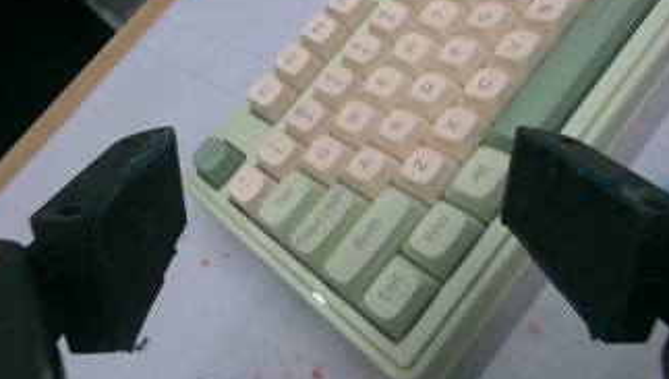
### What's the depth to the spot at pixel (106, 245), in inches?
~2.9in.

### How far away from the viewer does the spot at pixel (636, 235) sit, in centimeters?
~7.5cm.

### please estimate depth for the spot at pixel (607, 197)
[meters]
~0.080m.

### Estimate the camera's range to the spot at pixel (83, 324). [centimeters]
~7.5cm.

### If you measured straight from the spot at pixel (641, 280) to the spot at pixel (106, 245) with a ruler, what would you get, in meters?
~0.089m.

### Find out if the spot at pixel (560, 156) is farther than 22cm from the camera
No.

